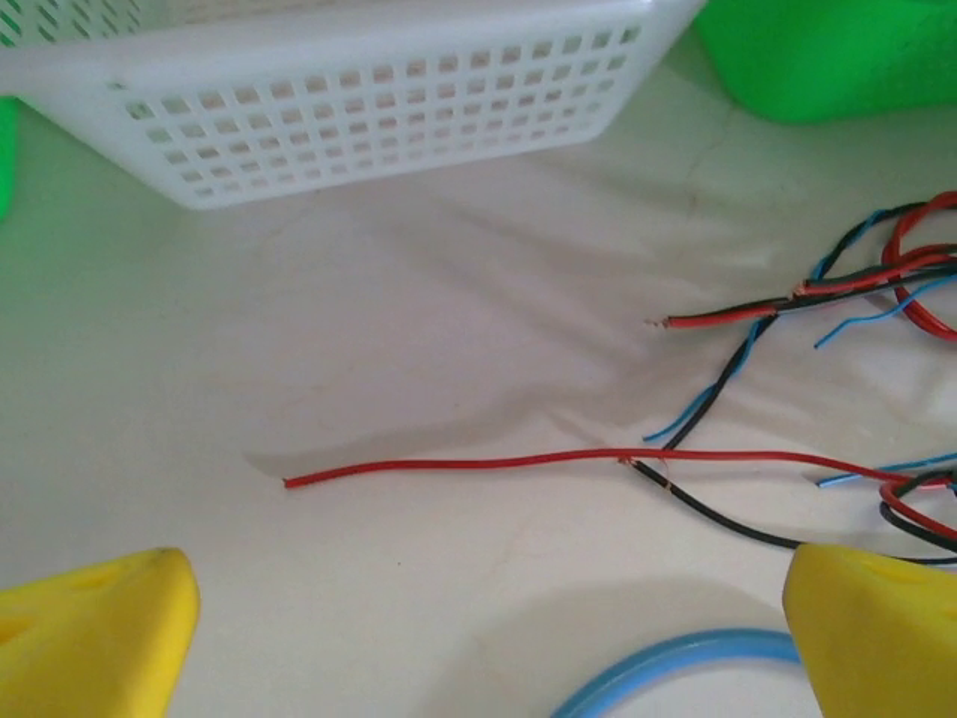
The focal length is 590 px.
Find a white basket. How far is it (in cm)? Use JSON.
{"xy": [225, 100], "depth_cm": 16.7}
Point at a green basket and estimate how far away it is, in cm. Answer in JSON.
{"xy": [799, 60], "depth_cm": 24.0}
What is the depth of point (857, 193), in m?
0.27
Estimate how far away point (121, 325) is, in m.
0.23
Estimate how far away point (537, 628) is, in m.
0.19
